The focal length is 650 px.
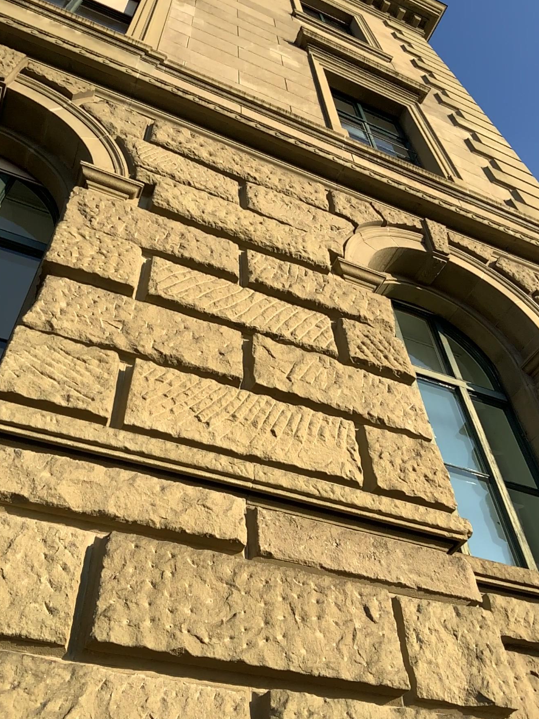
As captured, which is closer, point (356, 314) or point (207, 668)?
point (207, 668)

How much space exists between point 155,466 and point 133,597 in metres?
0.65

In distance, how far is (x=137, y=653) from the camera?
7.39 feet

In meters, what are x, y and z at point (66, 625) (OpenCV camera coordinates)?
(-0.68, 0.89, 2.19)

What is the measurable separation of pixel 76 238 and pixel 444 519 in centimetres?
258

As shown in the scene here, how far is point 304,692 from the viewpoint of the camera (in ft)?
7.86

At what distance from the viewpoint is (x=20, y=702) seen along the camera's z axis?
1.94 meters

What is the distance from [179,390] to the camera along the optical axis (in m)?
3.25

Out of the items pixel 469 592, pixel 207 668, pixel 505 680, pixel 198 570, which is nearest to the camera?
pixel 207 668

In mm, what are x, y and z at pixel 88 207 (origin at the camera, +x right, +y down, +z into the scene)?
(-1148, -962, 4098)

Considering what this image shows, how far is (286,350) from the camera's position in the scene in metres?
3.88

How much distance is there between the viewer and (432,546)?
329 cm

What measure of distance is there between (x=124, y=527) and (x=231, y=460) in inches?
25.5

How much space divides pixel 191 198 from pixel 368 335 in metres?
1.66

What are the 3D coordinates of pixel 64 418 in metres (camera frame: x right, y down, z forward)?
(-0.89, 0.25, 2.82)

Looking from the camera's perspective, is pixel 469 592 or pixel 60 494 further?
pixel 469 592

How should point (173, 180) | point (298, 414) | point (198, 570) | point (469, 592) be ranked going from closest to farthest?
point (198, 570)
point (469, 592)
point (298, 414)
point (173, 180)

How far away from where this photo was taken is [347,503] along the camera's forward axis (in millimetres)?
3171

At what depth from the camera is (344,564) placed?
2932 millimetres

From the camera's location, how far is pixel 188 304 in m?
3.82

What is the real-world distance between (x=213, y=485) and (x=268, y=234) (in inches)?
98.3

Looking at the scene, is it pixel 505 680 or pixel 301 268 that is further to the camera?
pixel 301 268

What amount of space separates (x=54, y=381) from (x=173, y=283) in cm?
118
